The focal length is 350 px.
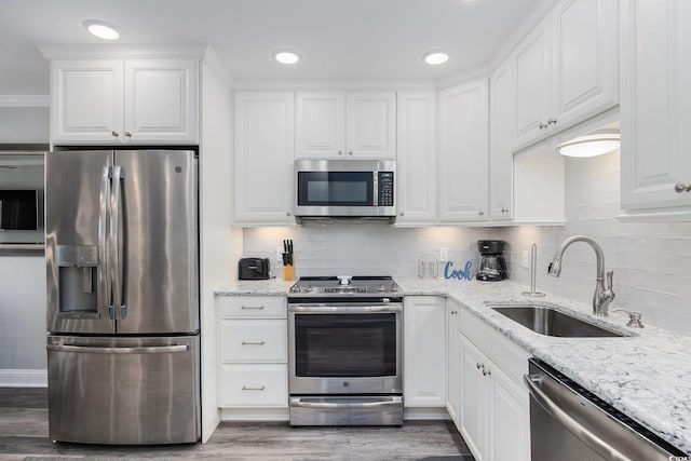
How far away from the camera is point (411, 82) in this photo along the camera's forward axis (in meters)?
2.75

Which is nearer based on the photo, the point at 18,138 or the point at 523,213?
the point at 523,213

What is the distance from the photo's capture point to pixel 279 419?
98.7 inches

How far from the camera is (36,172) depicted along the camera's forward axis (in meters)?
3.02

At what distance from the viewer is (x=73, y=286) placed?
2.15 meters

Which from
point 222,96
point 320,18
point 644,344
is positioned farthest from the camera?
point 222,96

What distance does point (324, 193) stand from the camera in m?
2.69

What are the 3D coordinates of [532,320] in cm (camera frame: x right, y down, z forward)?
(107, 51, 201)

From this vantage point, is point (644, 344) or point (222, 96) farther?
point (222, 96)

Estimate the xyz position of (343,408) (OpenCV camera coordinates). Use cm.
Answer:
(-1, 121, 240)

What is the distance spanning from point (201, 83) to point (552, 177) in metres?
2.27

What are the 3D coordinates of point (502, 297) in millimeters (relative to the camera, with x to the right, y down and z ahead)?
(967, 412, 2164)

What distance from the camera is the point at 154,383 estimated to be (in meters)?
2.16

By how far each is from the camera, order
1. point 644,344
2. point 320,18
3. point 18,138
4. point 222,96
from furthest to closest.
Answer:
point 18,138
point 222,96
point 320,18
point 644,344

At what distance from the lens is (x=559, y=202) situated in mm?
2168

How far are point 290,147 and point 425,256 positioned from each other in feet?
4.81

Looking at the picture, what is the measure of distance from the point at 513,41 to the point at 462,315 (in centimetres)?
168

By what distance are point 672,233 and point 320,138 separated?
85.1 inches

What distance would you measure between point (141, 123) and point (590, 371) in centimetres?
260

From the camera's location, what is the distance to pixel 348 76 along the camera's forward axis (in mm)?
2686

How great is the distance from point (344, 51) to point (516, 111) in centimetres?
115

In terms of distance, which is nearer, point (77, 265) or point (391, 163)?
point (77, 265)

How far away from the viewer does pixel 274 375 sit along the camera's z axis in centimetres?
244
